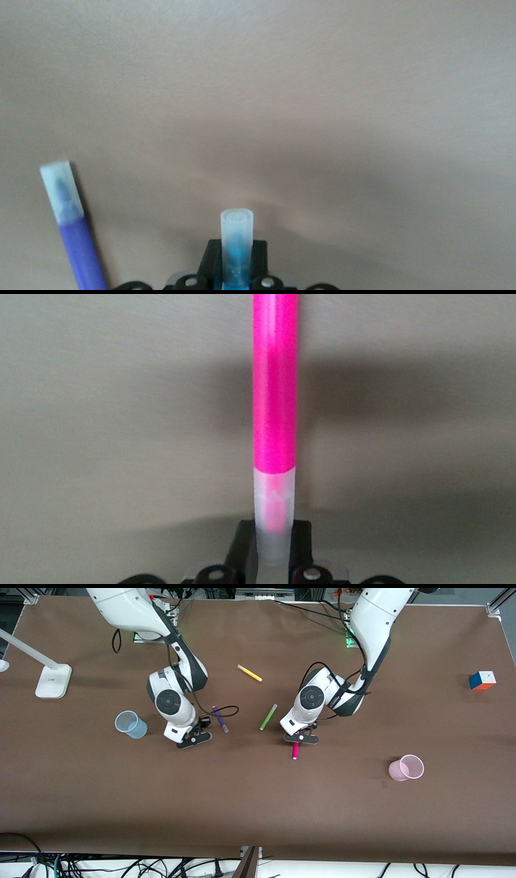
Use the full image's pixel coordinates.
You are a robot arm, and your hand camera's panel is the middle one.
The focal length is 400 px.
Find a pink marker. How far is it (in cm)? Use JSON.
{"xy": [274, 351], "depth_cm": 12.7}
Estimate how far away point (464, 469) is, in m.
0.161
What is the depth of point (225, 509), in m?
0.166
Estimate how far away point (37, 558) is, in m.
0.172
